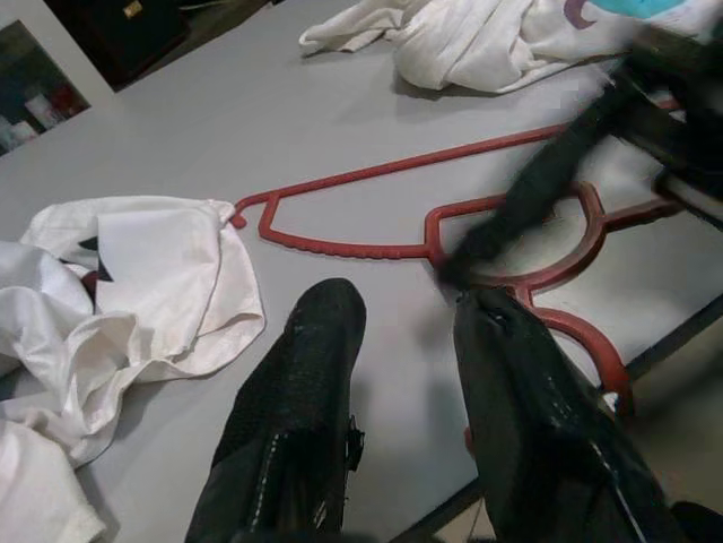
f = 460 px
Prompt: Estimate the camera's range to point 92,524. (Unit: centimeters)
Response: About 17.9cm from the camera.

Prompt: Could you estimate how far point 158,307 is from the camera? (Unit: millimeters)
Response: It's roughly 259mm from the lens.

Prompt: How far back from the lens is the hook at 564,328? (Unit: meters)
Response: The depth is 0.174m.

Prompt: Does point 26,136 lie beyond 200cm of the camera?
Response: no

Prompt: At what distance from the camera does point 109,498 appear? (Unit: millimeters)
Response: Its depth is about 194mm.

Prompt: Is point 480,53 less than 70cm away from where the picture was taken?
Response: yes

